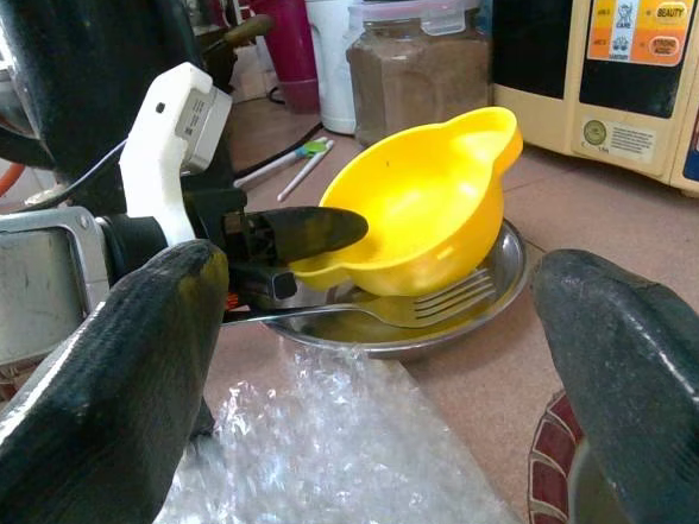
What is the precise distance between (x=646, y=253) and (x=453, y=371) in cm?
16.0

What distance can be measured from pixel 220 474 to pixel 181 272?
0.12 m

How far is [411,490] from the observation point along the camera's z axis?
141mm

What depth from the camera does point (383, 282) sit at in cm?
24.0

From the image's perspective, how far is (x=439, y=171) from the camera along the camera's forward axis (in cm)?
29.4

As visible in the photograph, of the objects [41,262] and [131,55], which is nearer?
[41,262]

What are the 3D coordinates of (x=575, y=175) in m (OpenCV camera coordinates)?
(0.191, -0.073, 0.399)

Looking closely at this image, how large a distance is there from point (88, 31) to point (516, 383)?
37.0 cm

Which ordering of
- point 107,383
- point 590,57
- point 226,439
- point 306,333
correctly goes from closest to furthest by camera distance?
point 107,383 → point 226,439 → point 306,333 → point 590,57

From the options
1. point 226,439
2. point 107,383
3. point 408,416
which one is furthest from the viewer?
point 226,439

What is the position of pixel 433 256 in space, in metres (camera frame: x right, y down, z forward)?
(0.040, -0.003, 0.229)

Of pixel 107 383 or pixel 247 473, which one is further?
pixel 247 473

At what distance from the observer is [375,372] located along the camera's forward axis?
0.585 ft

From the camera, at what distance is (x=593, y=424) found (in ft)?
0.26

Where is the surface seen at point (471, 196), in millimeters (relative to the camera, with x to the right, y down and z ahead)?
(70, -38, 273)

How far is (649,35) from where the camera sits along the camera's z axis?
0.978 ft

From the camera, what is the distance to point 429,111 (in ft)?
1.38

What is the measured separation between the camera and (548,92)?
15.08 inches

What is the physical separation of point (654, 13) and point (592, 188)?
0.13 m

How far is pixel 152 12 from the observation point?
358mm

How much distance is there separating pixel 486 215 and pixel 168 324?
196mm

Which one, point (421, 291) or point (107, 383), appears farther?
point (421, 291)

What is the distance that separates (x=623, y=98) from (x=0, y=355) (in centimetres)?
37.9
